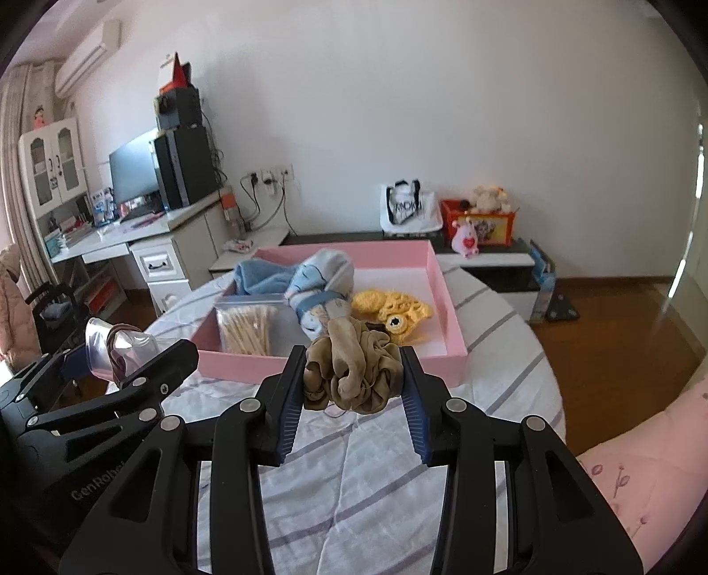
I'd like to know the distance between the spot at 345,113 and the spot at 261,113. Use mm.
441
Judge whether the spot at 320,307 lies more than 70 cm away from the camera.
Nope
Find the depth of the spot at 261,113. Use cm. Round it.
115
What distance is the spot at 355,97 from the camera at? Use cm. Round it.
109
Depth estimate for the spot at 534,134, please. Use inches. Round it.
41
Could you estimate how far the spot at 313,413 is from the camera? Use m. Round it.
0.24
